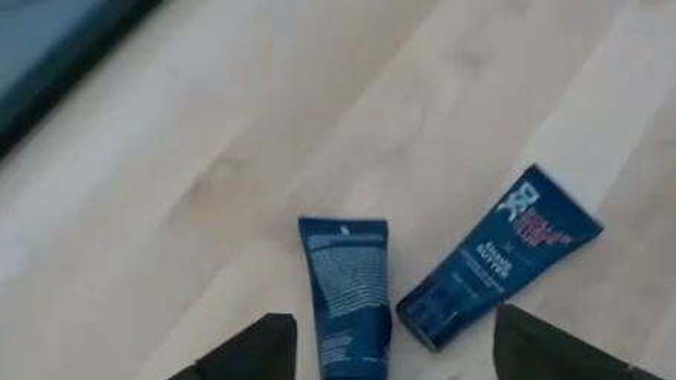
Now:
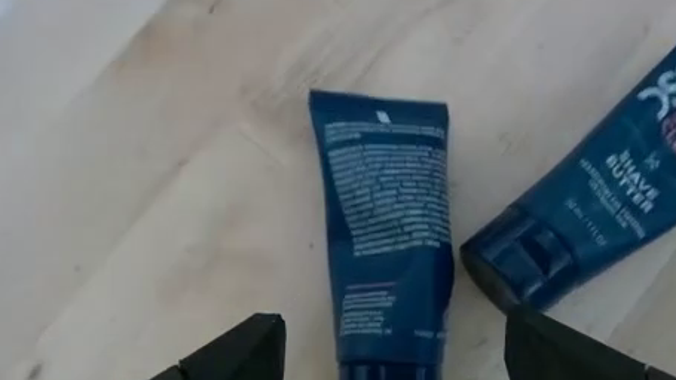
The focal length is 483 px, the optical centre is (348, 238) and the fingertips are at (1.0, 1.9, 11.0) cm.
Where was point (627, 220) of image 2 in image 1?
[491, 283]
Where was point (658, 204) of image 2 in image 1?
[512, 272]
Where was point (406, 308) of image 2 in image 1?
[359, 343]
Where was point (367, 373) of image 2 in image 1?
out of view
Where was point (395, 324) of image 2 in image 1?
[353, 354]
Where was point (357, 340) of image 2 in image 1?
[331, 366]
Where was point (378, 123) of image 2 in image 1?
[341, 234]
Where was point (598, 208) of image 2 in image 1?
[472, 277]
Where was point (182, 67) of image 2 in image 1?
[219, 207]
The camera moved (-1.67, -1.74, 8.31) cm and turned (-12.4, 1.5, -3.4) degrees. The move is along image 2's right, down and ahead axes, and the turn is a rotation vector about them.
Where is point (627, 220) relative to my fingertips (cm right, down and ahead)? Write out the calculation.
Match in image 1: (491, 283)
Lens distortion: small
With the camera's turn undone = (491, 283) rotated by (12.4, -1.5, 3.4) degrees = (478, 186)
Shift in x = 478 - 627 = -149 px
Pixels from centre = 478 - 348 = 130 px
Depth = (focal length * move right - pixels from centre * move ahead) / shift = (483 * (-1.67) - 130 * 8.31) / (-149) = (-806.61 - 1080.3) / (-149) = -1886.91 / (-149) = 12.7 cm
Right of the camera = (x - centre x) * depth / focal length = (627 - 348) * 12.7 / 483 = 7.3 cm
Down from the camera = (y - centre y) * depth / focal length = (220 - 238) * 12.7 / 483 = -0.5 cm
From the fingertips = (right, down, depth) - fingertips = (7.3, -0.5, 12.7) - (1.0, 1.9, 11.0) = (6.3, -2.4, 1.7) cm
Is that point where the fingertips would close? no
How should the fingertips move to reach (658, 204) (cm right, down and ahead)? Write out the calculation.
Match in image 1: (512, 272)
Lens distortion: small
With the camera's turn undone = (512, 272) rotated by (12.4, -1.5, 3.4) degrees = (500, 176)
Shift in x = 500 - 658 = -158 px
Pixels from centre = 500 - 348 = 152 px
Depth = (focal length * move right - pixels from centre * move ahead) / shift = (483 * (-1.67) - 152 * 8.31) / (-158) = (-806.61 - 1263.12) / (-158) = -2069.73 / (-158) = 13.1 cm
Right of the camera = (x - centre x) * depth / focal length = (658 - 348) * 13.1 / 483 = 8.4 cm
Down from the camera = (y - centre y) * depth / focal length = (204 - 238) * 13.1 / 483 = -0.9 cm
From the fingertips = (right, down, depth) - fingertips = (8.4, -0.9, 13.1) - (1.0, 1.9, 11.0) = (7.4, -2.8, 2.1) cm
Is that point where the fingertips would close? no
